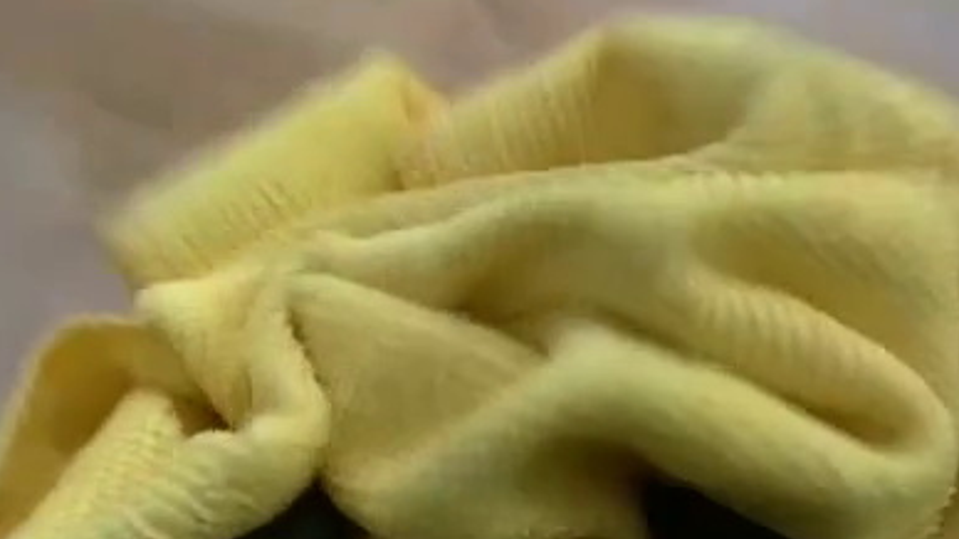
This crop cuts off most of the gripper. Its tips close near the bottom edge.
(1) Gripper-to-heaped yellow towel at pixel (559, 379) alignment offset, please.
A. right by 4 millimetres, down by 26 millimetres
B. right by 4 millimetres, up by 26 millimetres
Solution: B.
